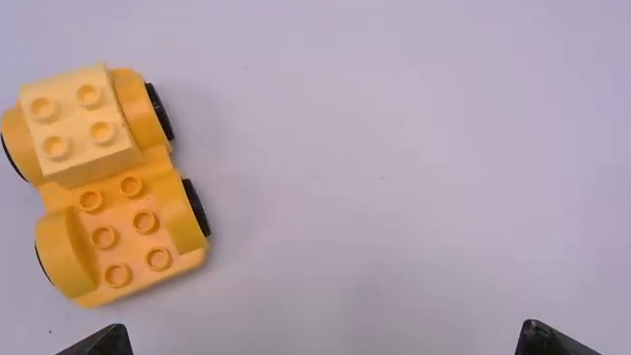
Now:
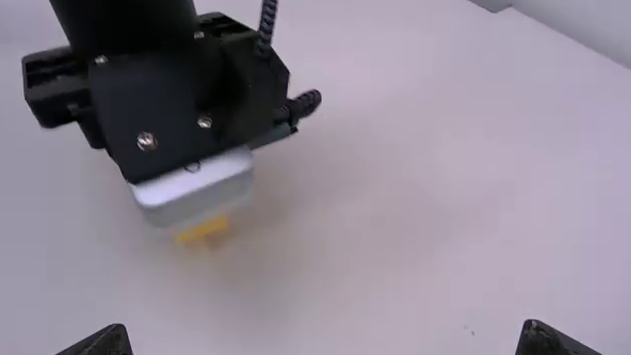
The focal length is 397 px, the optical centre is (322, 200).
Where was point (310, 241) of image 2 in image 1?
out of view
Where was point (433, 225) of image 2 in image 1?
out of view
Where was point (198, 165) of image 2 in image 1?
moved
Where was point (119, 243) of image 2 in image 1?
out of view
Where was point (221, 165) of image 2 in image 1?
moved
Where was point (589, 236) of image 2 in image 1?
out of view
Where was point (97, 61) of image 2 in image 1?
moved
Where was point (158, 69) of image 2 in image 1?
moved
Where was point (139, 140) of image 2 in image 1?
moved
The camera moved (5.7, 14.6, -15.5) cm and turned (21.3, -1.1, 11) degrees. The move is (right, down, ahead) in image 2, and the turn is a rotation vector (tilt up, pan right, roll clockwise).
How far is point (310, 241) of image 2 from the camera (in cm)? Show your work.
Match in image 1: out of view, so can't triangulate
Depth ~ 26.1 cm
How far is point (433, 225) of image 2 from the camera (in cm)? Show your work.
Match in image 1: out of view, so can't triangulate
Depth ~ 27.4 cm
